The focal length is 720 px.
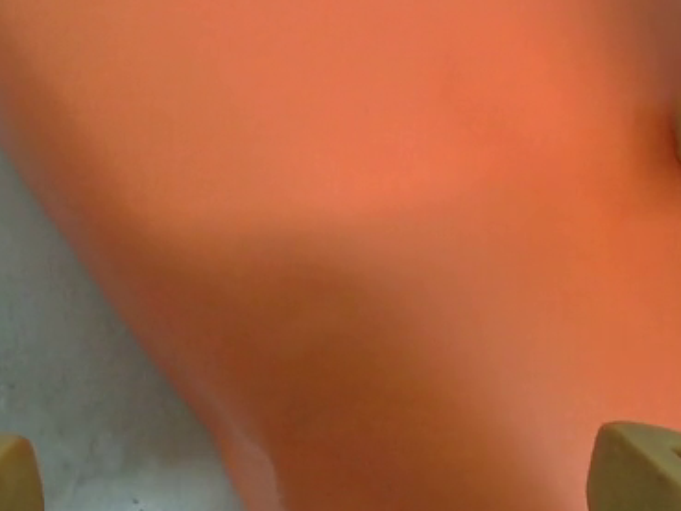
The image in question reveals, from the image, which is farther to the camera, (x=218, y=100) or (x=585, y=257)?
(x=585, y=257)

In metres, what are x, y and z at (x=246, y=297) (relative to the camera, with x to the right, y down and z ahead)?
(-0.016, 0.007, 0.119)

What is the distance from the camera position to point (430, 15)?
141mm

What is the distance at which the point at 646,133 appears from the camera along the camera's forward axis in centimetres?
15.9

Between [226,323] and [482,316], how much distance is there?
4.5 centimetres

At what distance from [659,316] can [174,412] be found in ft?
0.366

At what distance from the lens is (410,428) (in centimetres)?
12.4

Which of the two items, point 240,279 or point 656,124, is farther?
point 656,124

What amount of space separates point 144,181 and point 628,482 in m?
0.081

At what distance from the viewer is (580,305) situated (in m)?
0.142

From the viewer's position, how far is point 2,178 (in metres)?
0.169

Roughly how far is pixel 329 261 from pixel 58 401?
84mm

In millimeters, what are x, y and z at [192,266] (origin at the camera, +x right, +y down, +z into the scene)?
(-24, 2, 117)

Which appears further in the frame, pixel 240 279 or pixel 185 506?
pixel 185 506

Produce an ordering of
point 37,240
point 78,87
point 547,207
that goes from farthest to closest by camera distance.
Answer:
point 37,240, point 547,207, point 78,87

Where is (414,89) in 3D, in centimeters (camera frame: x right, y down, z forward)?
(1.4, -3.1, 13.5)

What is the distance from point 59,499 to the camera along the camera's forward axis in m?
0.161

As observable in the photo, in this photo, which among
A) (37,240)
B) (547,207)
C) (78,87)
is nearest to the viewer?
(78,87)

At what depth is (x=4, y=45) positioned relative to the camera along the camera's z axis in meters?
0.115

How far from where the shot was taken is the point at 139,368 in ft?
0.571

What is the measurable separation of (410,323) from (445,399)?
0.046 feet

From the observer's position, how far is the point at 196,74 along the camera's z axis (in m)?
0.118

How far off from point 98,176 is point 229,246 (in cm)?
2.5
